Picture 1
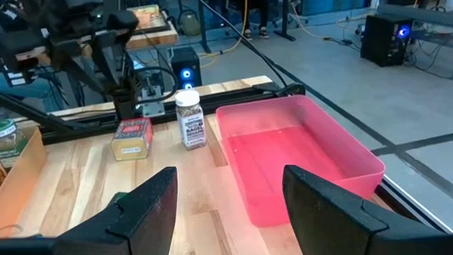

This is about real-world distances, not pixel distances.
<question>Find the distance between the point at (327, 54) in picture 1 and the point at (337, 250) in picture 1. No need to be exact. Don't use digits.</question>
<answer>three hundred seventy-seven centimetres</answer>
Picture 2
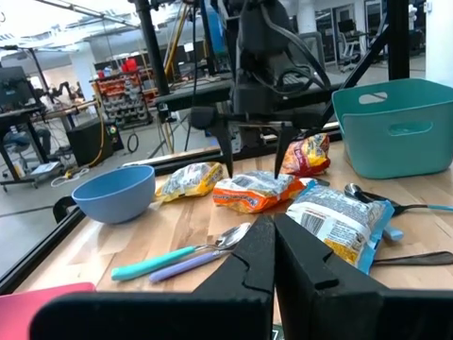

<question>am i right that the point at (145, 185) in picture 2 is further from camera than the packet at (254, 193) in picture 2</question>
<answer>yes</answer>
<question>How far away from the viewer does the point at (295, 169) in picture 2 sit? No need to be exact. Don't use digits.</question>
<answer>fifty-seven centimetres</answer>
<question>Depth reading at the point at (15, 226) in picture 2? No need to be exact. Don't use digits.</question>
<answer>two hundred fifty-one centimetres</answer>
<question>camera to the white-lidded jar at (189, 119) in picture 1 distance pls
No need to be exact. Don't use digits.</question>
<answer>fifty-two centimetres</answer>
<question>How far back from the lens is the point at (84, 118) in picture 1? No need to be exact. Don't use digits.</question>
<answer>sixty-eight centimetres</answer>
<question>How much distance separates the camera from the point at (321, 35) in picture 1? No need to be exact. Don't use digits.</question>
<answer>four hundred twenty-four centimetres</answer>
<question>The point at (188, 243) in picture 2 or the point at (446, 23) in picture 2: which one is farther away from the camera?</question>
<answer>the point at (446, 23) in picture 2</answer>
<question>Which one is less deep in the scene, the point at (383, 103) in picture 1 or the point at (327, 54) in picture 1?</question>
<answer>the point at (383, 103) in picture 1</answer>
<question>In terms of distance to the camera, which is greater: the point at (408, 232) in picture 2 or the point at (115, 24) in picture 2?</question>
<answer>the point at (115, 24) in picture 2</answer>
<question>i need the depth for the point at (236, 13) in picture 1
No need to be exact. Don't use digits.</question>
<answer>four hundred seven centimetres</answer>
